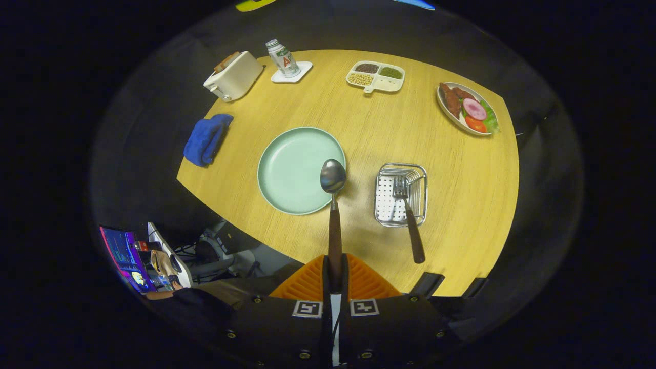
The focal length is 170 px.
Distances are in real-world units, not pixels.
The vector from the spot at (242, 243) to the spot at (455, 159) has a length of 1.24 m.
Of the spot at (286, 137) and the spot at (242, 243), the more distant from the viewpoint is the spot at (242, 243).
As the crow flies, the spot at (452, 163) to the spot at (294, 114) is 0.42 m.
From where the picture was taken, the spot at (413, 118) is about 0.33 m away.
